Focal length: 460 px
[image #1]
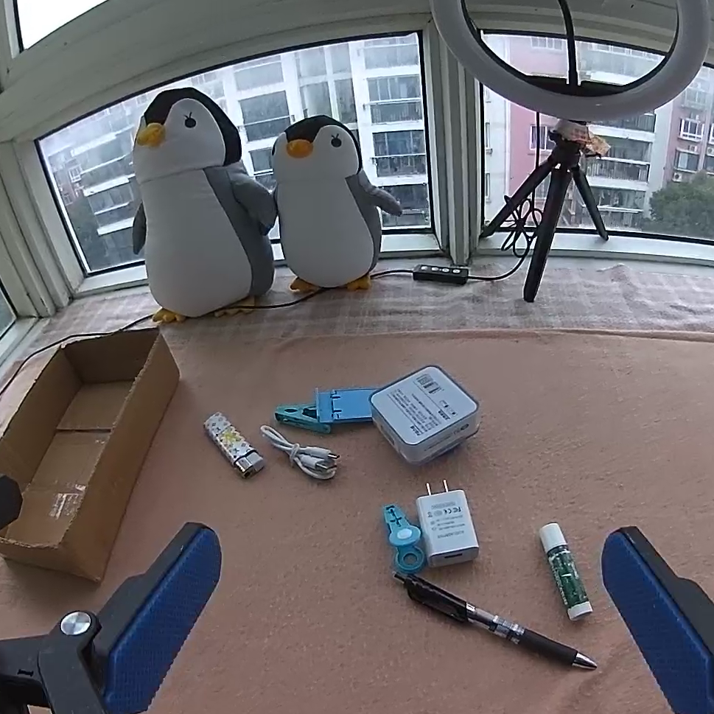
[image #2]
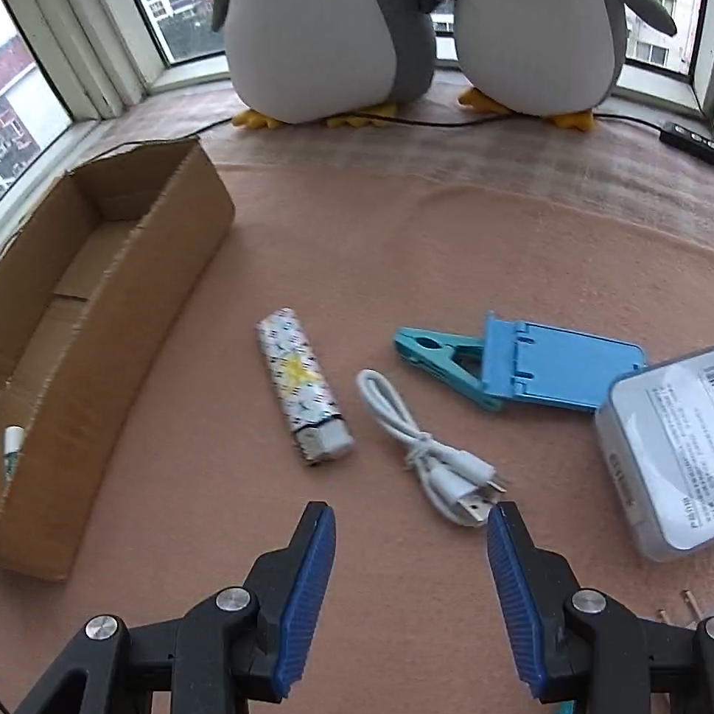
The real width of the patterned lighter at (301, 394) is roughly 2.5 cm.
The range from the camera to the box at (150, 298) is 21.6 cm.
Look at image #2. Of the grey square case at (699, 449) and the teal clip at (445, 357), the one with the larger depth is the teal clip.
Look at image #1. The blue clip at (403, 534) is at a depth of 29.7 cm.
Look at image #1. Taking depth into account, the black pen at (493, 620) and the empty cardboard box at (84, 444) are 44.2 cm apart.
